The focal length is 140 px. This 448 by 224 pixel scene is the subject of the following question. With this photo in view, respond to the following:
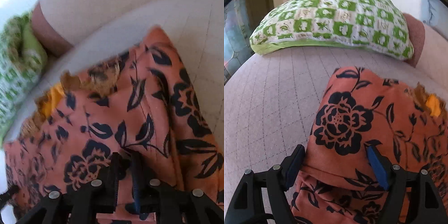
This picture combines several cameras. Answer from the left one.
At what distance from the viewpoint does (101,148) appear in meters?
0.131

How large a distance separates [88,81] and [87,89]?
2.8 cm

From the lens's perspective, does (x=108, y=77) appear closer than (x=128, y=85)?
No

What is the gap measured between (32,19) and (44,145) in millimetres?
439

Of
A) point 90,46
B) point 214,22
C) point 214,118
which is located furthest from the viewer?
point 90,46

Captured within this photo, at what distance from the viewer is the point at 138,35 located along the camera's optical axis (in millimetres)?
193

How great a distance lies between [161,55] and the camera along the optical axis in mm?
121

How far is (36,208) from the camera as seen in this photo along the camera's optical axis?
52mm

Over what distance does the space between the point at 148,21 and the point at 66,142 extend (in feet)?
0.754

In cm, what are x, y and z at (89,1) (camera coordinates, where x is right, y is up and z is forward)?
(-6.3, 28.2, 27.1)

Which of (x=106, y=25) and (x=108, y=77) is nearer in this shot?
(x=108, y=77)

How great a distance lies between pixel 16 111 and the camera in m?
0.390

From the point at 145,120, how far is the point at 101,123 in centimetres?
4.5

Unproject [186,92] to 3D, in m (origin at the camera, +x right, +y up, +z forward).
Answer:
(0.060, 0.016, 0.100)

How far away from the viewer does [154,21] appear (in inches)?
7.38

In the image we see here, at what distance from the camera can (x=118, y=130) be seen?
122 millimetres

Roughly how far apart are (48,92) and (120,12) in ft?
0.847

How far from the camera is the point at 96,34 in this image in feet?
0.964

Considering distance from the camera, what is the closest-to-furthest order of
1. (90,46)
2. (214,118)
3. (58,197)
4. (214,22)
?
(58,197) < (214,118) < (214,22) < (90,46)

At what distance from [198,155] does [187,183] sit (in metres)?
0.023

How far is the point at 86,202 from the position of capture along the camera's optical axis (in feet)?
0.197

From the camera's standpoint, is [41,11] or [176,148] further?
[41,11]

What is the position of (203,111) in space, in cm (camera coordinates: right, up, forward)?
(7.5, 0.1, 9.6)
